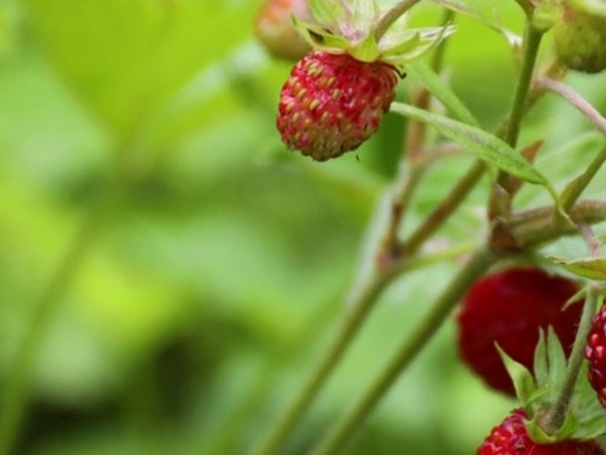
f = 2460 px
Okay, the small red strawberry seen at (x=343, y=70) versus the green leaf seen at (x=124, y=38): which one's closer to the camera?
The small red strawberry.
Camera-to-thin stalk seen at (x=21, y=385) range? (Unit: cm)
27.8 cm.
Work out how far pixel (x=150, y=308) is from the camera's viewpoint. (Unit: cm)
36.0 cm.
